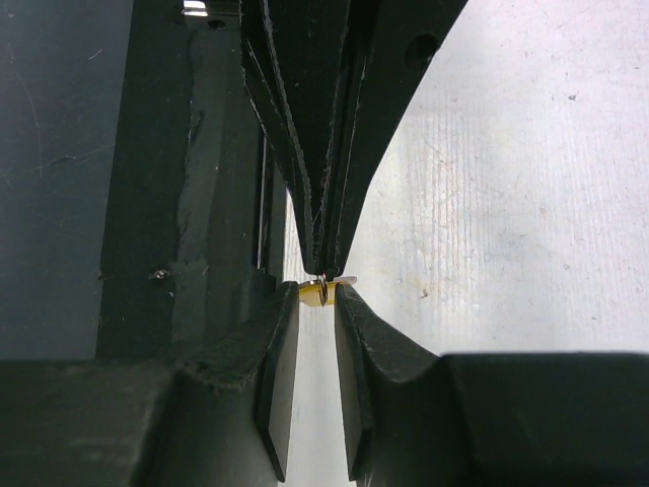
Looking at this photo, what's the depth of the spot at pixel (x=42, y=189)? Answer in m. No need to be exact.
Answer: 0.35
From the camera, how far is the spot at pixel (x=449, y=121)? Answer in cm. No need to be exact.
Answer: 31
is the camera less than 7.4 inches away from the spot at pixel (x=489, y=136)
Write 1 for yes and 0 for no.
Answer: 0
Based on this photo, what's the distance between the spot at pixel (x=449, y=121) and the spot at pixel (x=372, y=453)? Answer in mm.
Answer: 297
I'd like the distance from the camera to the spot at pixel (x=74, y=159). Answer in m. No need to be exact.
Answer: 0.35
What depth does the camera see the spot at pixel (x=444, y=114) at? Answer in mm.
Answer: 315
